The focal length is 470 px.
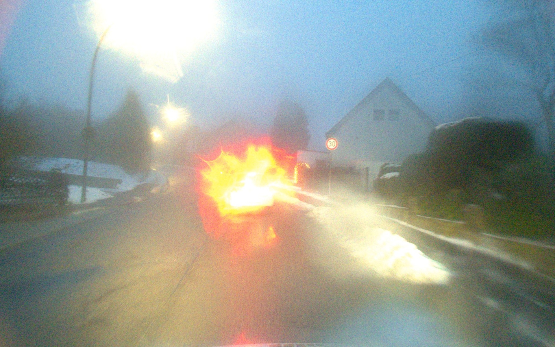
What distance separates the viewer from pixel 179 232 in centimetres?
1128

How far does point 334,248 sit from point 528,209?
11.3 ft

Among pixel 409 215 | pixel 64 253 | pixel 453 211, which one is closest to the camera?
pixel 64 253

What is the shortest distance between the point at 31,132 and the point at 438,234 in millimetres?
13530

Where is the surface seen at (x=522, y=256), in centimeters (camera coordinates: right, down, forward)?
(393, 134, 763)

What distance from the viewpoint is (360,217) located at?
545 inches

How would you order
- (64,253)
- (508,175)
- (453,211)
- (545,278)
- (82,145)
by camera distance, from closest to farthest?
(545,278)
(508,175)
(64,253)
(453,211)
(82,145)

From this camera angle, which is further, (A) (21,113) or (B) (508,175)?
(A) (21,113)

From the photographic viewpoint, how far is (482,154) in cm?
954

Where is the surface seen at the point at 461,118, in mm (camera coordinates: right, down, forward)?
(3974, -1102, 10333)

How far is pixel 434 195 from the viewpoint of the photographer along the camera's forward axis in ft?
36.4

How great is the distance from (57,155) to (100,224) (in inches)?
222

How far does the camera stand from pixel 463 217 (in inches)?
387

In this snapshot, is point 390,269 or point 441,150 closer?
point 390,269

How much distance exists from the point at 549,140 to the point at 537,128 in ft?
75.9

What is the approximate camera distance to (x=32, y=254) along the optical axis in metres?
8.25

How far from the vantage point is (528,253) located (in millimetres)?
7450

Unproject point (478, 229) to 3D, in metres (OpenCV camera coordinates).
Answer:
(3.83, 1.10, 9.09)

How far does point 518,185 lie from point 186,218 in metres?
9.72

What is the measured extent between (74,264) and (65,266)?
23cm

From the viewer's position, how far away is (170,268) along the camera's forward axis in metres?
7.34

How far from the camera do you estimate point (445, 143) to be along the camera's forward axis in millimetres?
10667

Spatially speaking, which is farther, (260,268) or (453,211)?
(453,211)
